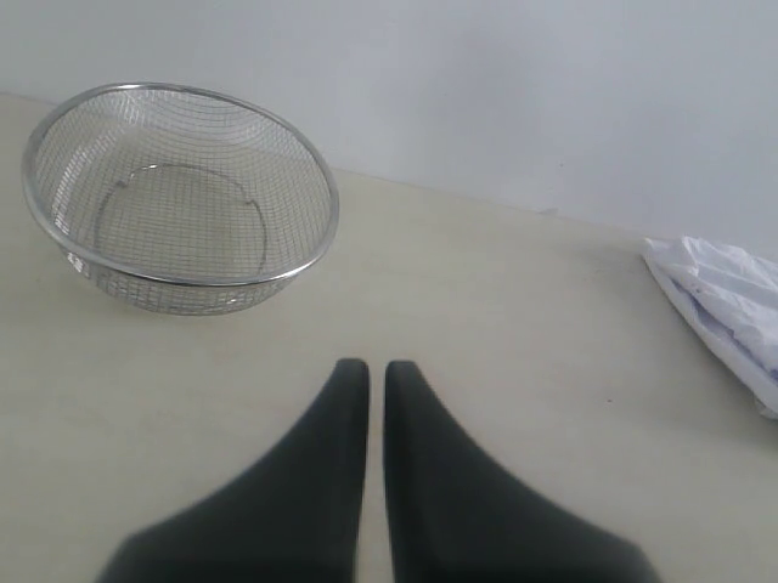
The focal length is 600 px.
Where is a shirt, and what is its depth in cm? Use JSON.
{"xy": [722, 304], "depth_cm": 58.4}
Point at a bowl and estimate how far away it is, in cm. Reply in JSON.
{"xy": [176, 201], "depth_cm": 52.1}
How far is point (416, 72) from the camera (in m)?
0.620
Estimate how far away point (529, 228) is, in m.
0.697
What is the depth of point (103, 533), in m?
0.278
